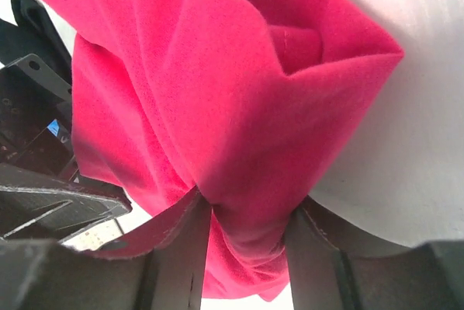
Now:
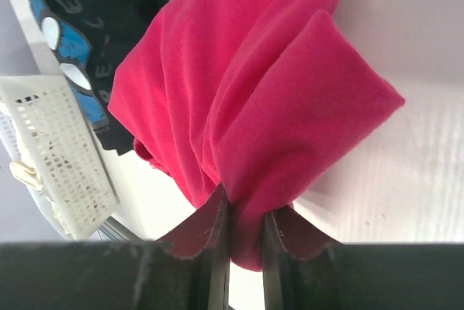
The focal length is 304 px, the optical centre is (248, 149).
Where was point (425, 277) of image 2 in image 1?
on the gripper
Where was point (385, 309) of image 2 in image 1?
on the gripper
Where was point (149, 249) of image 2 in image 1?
on the gripper
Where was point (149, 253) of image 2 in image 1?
on the gripper
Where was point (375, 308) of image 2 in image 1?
on the gripper
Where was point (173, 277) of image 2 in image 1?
on the gripper
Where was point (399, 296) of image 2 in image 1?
on the gripper
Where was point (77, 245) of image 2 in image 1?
on the gripper
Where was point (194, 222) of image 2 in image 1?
on the gripper
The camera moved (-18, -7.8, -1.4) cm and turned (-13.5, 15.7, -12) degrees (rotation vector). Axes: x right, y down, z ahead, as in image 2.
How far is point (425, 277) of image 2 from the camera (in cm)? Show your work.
Same point in image 1: it moves with the camera, so can't triangulate
Depth ~ 3.1 cm
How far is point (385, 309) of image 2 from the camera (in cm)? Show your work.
Same point in image 1: it moves with the camera, so can't triangulate
Depth ~ 2.9 cm
